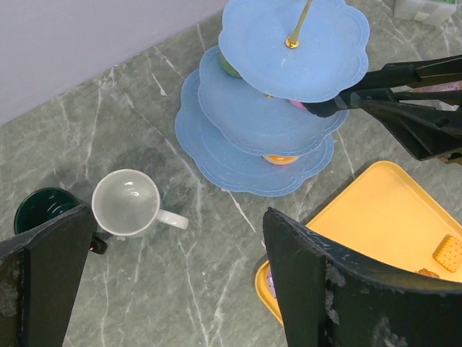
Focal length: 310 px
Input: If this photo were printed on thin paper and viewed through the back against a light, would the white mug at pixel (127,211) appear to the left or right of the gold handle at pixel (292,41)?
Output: right
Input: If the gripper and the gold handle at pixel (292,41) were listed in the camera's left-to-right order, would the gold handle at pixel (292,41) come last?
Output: yes
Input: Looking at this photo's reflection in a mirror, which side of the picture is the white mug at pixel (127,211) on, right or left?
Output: right
